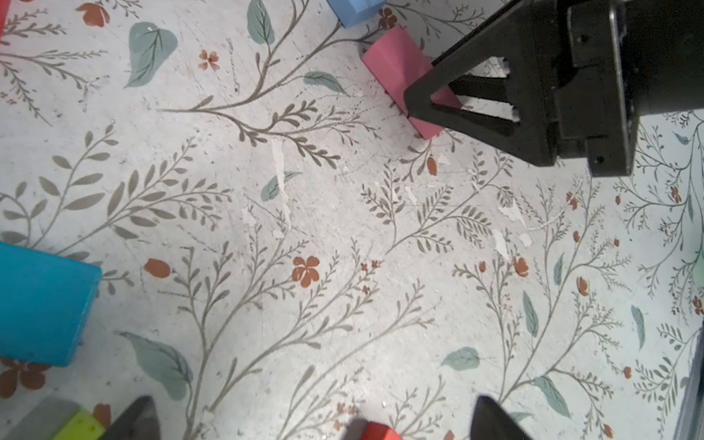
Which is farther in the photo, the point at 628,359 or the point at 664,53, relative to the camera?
the point at 628,359

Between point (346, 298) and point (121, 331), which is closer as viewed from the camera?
point (121, 331)

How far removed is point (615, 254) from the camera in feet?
1.051

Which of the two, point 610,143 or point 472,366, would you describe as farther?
point 472,366

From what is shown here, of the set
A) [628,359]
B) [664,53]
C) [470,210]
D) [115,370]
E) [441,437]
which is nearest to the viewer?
[115,370]

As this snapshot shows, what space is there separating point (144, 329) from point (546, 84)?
0.181m

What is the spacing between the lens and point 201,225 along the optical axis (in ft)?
0.535

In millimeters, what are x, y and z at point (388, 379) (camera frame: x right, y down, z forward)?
(15, 67, 194)

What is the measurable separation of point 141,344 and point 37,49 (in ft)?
0.373

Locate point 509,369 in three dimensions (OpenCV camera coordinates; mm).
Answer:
(83, 74, 236)

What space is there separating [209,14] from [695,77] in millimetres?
202

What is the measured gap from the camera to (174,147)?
0.538 feet

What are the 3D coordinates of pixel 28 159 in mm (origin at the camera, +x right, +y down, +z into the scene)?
(-117, -20, 134)

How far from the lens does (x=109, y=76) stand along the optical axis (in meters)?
0.156

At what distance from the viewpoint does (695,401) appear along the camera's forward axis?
32.5 cm

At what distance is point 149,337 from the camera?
0.474 ft

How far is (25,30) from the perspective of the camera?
14.2 cm

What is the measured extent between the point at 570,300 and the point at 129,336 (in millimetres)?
256

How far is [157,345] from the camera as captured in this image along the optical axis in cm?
14.5

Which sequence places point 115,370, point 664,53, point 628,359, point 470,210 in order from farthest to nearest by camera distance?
point 628,359, point 470,210, point 664,53, point 115,370

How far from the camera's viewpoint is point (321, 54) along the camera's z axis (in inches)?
8.62

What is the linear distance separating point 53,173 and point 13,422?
0.249 feet

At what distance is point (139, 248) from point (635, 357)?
0.315 m
